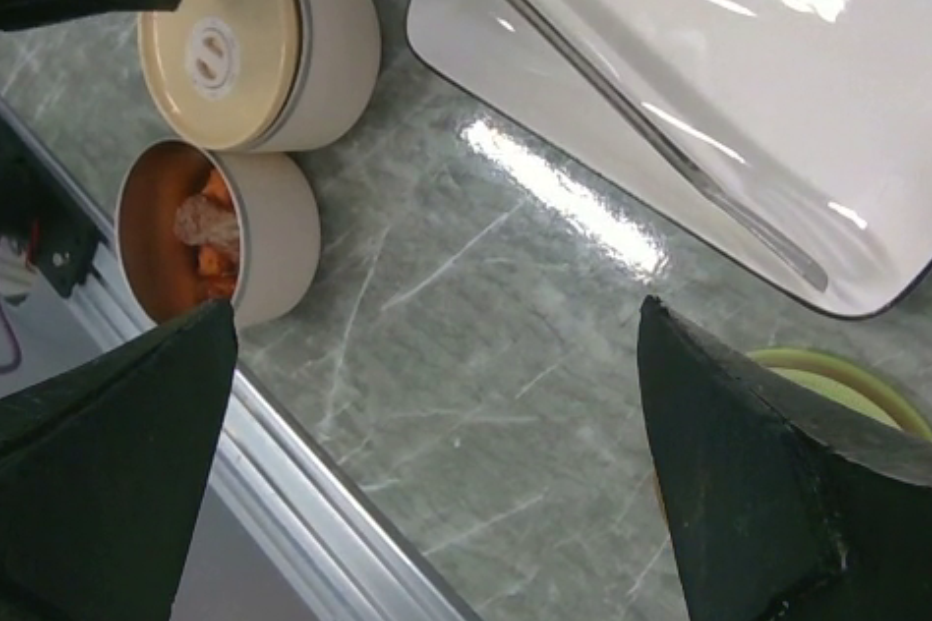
what depth is the tan lid at
Measure in m.

0.393

Estimate how far the white plate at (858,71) sits to the left or right of the gripper tips. Measure in m.

right: 0.153

How far from the tips of my gripper is the food at (205,223)? Measure in m.

0.349

How far must the arm move sideways so the gripper is aligned with the tan lid? Measure in m.

left: 0.119

By how much should the gripper move forward to bring its tips level with the white plate? Measure in m.

0.147

